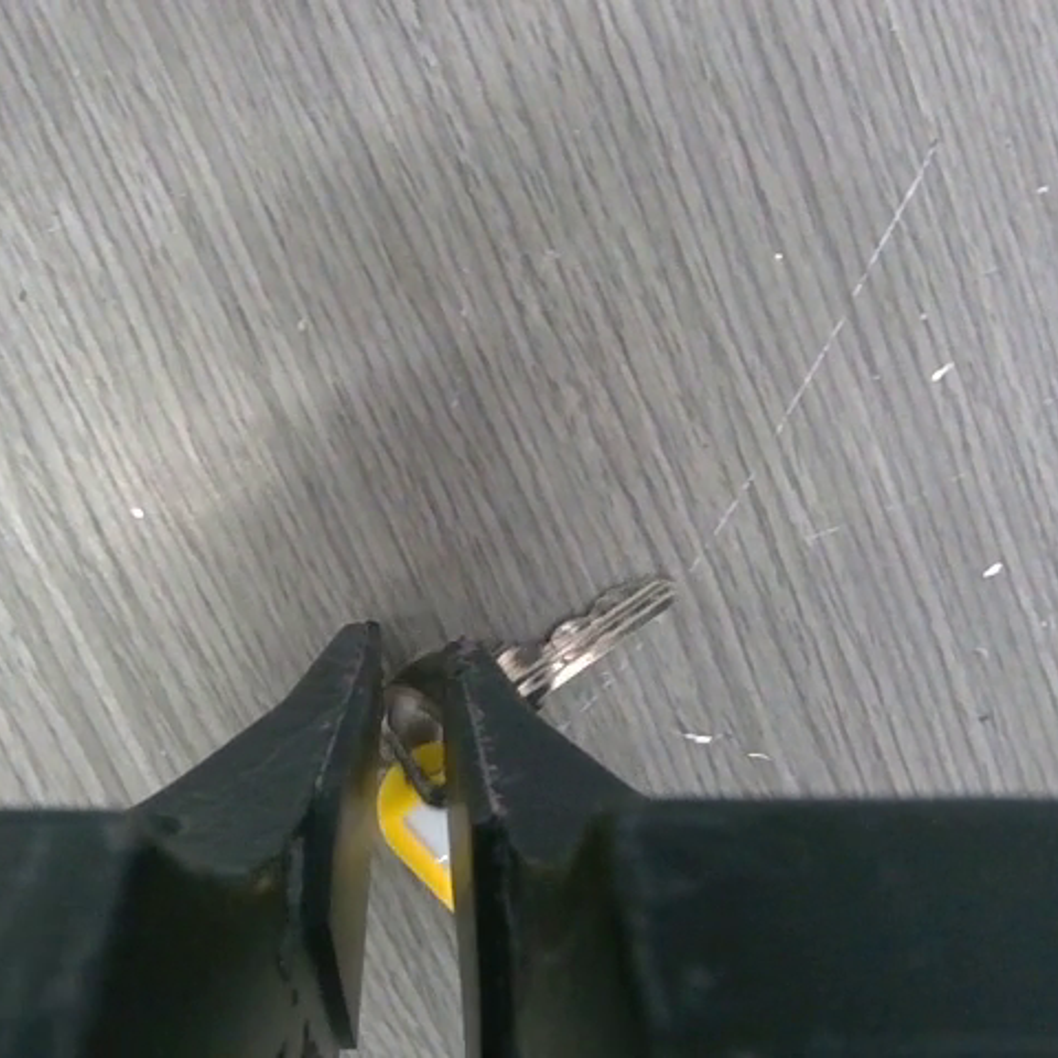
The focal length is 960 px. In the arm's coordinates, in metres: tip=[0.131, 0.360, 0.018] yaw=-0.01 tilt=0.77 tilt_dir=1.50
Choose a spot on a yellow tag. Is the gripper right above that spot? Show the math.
Yellow tag: pixel (415, 827)
Going straight down, the gripper lands at: (406, 647)
Gap right in the image: about 0.001 m
Gap up in the image: about -0.027 m
Image right, in the arm's axes = (cos(yaw), sin(yaw)) = (cos(-0.01), sin(-0.01)) = (1.000, -0.010)
Image up, in the arm's axes = (-sin(yaw), cos(yaw)) = (0.010, 1.000)
Move = gap right * image right + gap up * image up = 0.001 * (1.000, -0.010) + (-0.027) * (0.010, 1.000) = (0.001, -0.027) m
New position = tip + move = (0.131, 0.360) + (0.001, -0.027) = (0.132, 0.333) m
Distance to move = sqrt(0.001^2 + (-0.027)^2) = 0.027 m
Lined up (within 0.02 m)? 0.027 >= 0.02, so no
